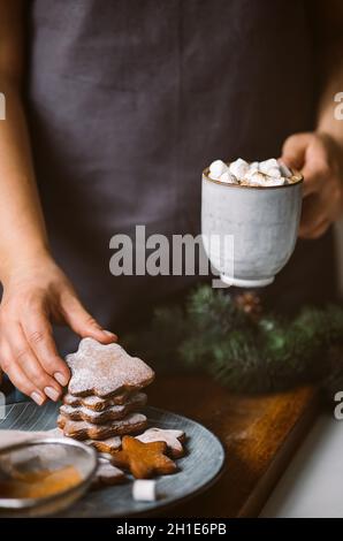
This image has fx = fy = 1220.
Operator: Any idea how wide the ceramic mug at (250, 229) is? No need to be exact. Use a full sentence.
Robot: The ceramic mug at (250, 229) has a width of 0.09 m.
Operator: For my lab report, what is the width of the stack of cookies? No need to be exact. Use a full sentence.
Robot: The width of the stack of cookies is 0.09 m.
Operator: Checking: how far is the gingerbread cookie at (105, 370) from my camera right now? No need to be exact. Use a full sentence.
Robot: The photo places the gingerbread cookie at (105, 370) at a depth of 1.04 m.
